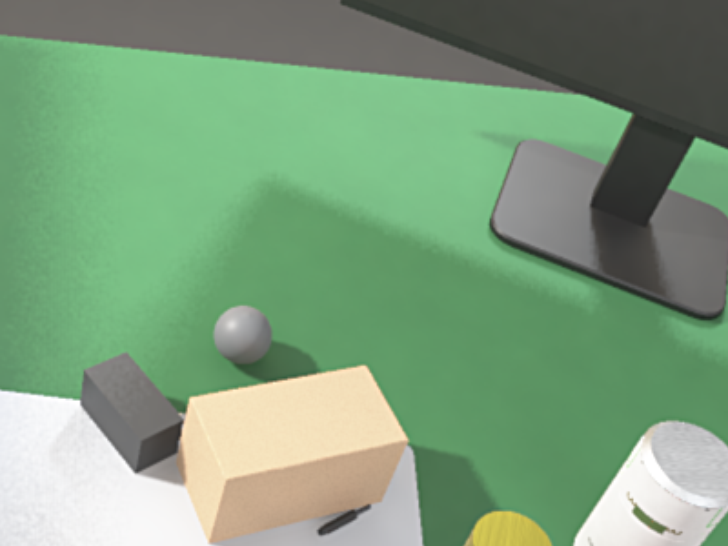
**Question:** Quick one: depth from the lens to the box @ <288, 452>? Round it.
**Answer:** 28 in.

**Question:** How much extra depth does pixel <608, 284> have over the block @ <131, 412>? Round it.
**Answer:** 11 in.

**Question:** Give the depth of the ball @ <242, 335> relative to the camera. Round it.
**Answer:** 32 in.

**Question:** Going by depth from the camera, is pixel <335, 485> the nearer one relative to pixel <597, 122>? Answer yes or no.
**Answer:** Yes.

